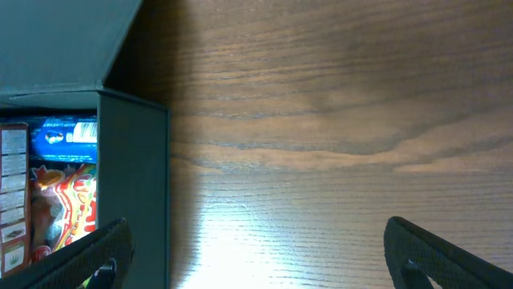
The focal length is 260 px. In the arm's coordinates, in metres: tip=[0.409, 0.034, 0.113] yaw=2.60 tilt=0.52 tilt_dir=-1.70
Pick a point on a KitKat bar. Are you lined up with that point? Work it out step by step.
KitKat bar: at (14, 203)
Where the gripper would land: (288, 193)
Offset right in the image ≈ -0.221 m
Offset up in the image ≈ -0.011 m
Image right, in the arm's axes = (cos(yaw), sin(yaw)) = (cos(2.60), sin(2.60)) = (-0.857, 0.516)
Image up, in the arm's axes = (-sin(yaw), cos(yaw)) = (-0.516, -0.857)
Move = offset right × image right + offset up × image up = -0.221 × (-0.857, 0.516) + (-0.011) × (-0.516, -0.857) = (0.195, -0.105) m
Target = tip + move = (0.409, 0.034) + (0.195, -0.105) = (0.604, -0.071) m
Length of the move = √(0.195² + (-0.105)²) = 0.221 m
Lined up (within 0.02 m)? 0.221 ≥ 0.02, so no
